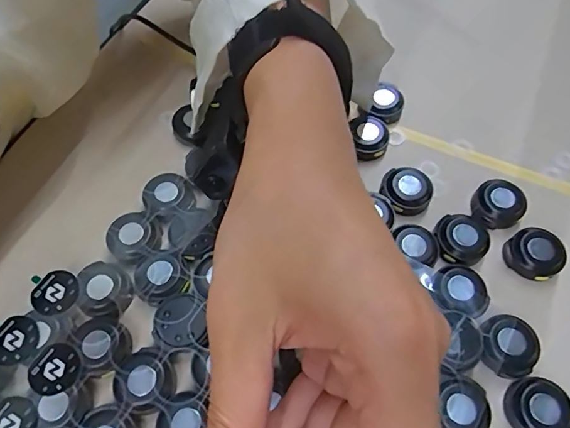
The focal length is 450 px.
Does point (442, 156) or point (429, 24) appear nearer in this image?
point (442, 156)

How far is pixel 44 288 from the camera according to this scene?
0.236m

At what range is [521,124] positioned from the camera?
0.639 m

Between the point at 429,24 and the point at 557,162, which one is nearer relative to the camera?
the point at 557,162

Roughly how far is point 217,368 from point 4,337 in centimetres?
15.4

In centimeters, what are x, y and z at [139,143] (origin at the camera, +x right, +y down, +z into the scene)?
(-9.9, -4.8, 30.4)

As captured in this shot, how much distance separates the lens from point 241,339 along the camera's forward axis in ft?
0.422

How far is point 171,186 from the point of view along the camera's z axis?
0.267m

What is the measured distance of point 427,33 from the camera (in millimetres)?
596

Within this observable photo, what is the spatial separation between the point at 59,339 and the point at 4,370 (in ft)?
0.094

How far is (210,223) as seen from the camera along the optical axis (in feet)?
0.842

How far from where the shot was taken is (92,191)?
0.981ft

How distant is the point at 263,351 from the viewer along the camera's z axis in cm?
12.9

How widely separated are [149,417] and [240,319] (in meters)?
0.128

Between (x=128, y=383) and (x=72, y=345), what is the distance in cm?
3.5

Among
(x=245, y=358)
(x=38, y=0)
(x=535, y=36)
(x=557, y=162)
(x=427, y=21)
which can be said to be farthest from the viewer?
(x=427, y=21)

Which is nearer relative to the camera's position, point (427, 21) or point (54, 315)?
point (54, 315)

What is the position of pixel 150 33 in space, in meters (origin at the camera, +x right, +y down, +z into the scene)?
(-0.102, -0.136, 0.336)

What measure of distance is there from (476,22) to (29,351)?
55.3cm

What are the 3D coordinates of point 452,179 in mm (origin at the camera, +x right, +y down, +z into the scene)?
(109, -22, 290)

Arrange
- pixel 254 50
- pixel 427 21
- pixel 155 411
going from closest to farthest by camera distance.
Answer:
pixel 254 50 → pixel 155 411 → pixel 427 21

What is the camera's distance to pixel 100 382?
8.93 inches

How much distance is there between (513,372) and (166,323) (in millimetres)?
179
